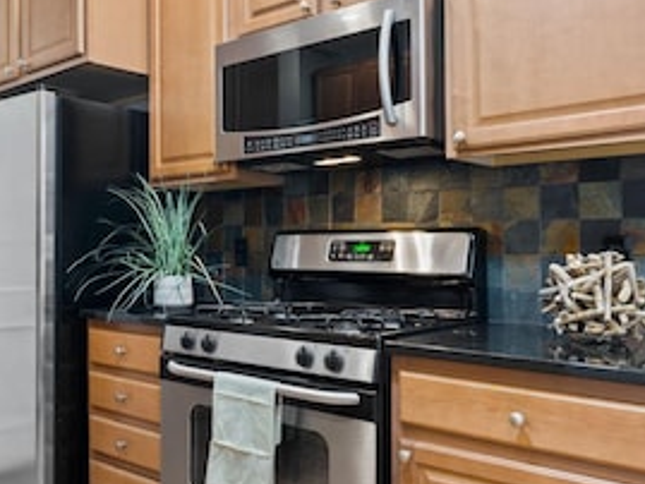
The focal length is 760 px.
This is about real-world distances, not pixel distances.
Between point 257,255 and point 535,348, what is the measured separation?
139 cm

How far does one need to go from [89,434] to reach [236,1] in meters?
1.62

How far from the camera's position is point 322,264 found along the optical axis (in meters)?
2.66

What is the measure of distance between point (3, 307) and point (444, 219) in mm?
1602

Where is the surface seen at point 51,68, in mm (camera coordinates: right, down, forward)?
(-1056, -678, 2807)

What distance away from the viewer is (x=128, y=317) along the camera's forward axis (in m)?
2.50

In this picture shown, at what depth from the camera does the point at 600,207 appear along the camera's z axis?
2.22 meters

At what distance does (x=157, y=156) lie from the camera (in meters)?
2.81

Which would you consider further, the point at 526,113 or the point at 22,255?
the point at 22,255

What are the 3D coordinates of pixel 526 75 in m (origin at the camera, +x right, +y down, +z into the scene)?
(0.49, -0.41, 2.00)

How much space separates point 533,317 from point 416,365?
0.61m

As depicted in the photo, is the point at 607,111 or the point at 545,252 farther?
the point at 545,252

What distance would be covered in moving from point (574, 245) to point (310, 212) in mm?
930

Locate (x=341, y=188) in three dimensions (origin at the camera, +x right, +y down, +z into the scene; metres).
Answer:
(0.05, -0.19, 2.74)

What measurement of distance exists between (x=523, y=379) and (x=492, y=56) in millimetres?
851

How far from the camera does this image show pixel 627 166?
2192 millimetres

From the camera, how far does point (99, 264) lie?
276cm

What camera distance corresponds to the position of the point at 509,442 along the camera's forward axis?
1696 millimetres

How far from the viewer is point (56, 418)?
2.60 meters

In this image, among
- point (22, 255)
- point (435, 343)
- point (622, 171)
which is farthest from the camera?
point (22, 255)

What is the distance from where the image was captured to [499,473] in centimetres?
172

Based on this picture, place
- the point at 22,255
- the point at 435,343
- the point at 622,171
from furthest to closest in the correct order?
the point at 22,255 → the point at 622,171 → the point at 435,343

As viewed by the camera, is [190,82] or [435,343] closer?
[435,343]
